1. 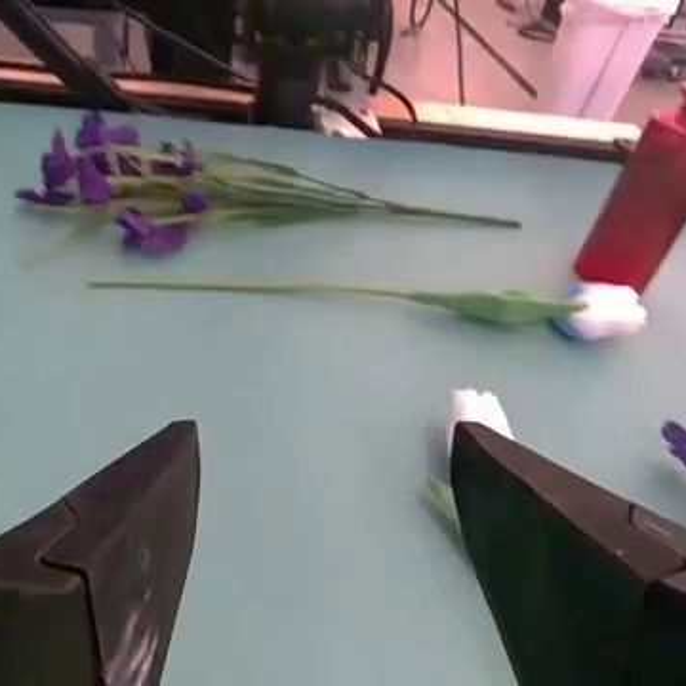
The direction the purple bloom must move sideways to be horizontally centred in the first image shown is right.
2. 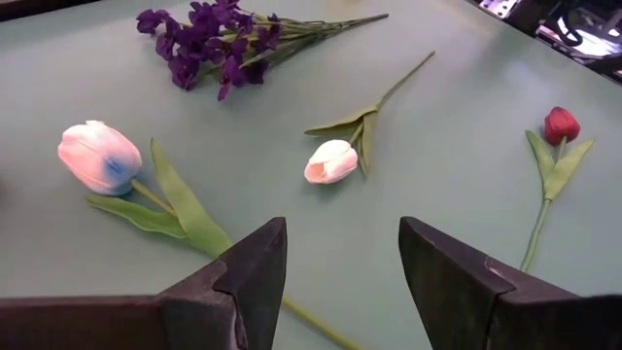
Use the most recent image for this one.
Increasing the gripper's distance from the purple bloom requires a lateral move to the right.
